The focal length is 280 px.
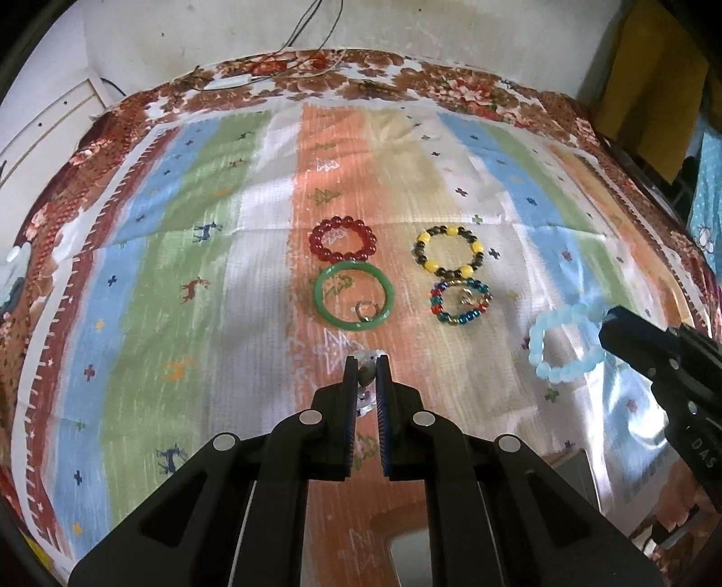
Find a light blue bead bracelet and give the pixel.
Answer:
(566, 348)

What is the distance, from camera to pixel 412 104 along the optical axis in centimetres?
55.2

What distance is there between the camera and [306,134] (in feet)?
1.363

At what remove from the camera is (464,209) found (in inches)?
13.31

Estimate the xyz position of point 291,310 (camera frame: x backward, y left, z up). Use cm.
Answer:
(-23.7, 6.5, -1.1)

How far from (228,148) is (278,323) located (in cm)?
35.8

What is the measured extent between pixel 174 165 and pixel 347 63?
0.631 meters

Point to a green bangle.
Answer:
(354, 296)

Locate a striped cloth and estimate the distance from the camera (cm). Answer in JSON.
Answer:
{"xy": [217, 253], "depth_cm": 26.2}

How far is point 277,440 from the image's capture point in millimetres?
67

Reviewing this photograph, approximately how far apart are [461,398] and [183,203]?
399 millimetres

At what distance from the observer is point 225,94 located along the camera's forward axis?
535 millimetres

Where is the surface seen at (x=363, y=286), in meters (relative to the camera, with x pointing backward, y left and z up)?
(-0.263, 0.002, 0.011)

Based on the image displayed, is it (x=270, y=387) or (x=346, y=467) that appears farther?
(x=270, y=387)

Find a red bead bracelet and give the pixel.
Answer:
(344, 238)

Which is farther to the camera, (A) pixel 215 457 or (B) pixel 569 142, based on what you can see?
(B) pixel 569 142

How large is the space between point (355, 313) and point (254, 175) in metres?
0.257

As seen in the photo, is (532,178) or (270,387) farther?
(532,178)

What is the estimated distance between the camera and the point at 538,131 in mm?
643

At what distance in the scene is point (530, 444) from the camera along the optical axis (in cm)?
18.5

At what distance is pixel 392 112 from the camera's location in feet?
1.666

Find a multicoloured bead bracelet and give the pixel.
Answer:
(459,301)
